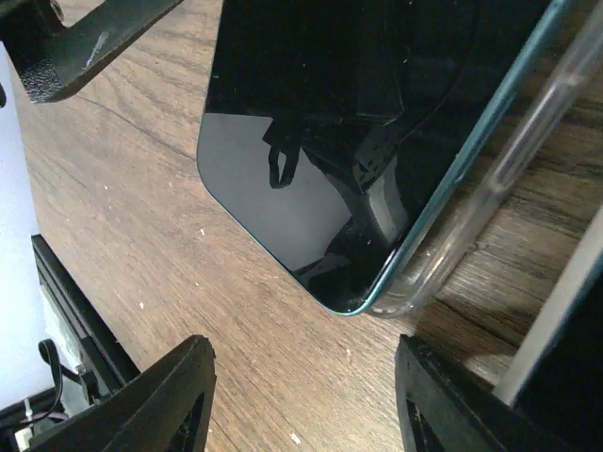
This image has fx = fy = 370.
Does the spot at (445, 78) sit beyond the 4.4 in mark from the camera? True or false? false
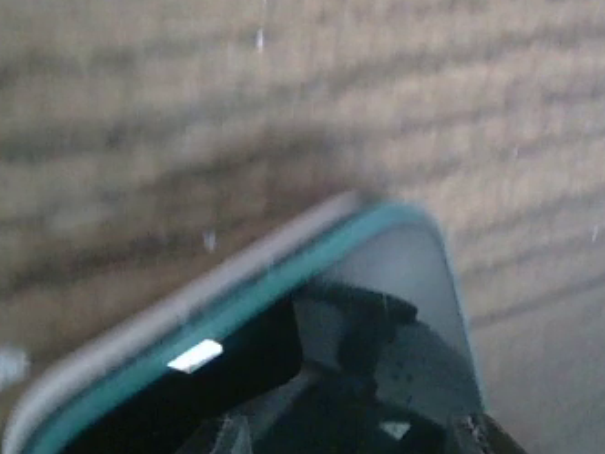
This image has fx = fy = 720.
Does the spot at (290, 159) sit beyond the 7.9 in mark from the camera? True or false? false
